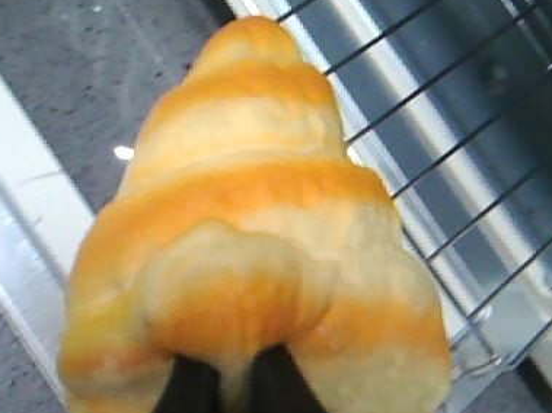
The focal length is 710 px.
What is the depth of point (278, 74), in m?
0.144
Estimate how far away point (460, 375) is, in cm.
26.8
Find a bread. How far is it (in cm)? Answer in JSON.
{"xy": [243, 239], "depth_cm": 11.6}
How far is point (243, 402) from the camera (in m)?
0.107
